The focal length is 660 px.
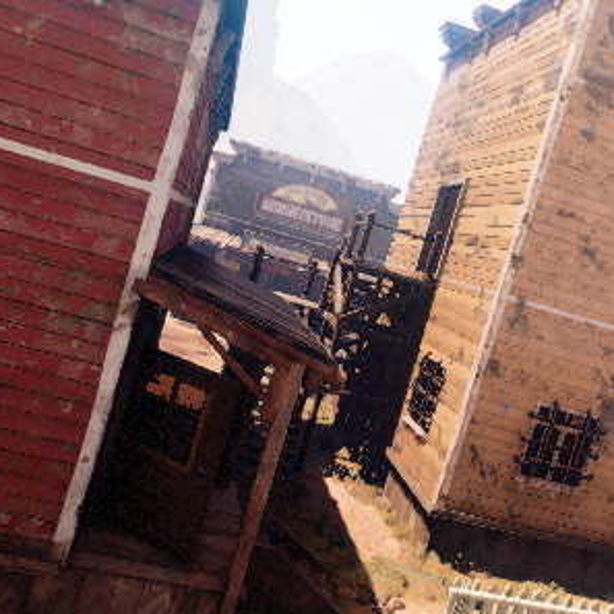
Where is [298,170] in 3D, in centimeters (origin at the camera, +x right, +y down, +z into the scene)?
(-36, -716, 3414)

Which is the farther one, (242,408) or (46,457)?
(242,408)

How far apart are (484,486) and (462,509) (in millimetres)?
584

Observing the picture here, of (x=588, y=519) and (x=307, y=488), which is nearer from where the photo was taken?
(x=588, y=519)

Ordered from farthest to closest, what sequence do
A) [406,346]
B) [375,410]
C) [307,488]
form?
1. [375,410]
2. [406,346]
3. [307,488]

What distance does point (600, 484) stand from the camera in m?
12.4

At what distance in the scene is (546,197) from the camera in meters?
11.5

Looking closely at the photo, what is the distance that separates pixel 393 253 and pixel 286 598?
11694 mm

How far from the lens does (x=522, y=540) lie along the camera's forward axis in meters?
12.4

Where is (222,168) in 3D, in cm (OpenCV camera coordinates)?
(-432, -725, 3427)

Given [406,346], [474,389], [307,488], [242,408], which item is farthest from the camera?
[406,346]

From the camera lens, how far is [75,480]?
23.1 feet

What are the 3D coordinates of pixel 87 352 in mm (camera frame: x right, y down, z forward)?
(-2217, 446, 6895)

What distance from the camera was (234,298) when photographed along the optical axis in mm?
8158

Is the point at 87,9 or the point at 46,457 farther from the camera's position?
the point at 46,457

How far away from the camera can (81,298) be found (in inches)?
269

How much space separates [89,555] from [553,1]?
40.8 feet

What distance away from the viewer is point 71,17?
6.43 m

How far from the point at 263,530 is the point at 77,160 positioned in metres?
6.07

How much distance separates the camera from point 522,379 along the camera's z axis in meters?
11.9

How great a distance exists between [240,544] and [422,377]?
7.95m

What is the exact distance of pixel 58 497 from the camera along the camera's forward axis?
7056 mm

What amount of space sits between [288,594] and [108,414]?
383 cm
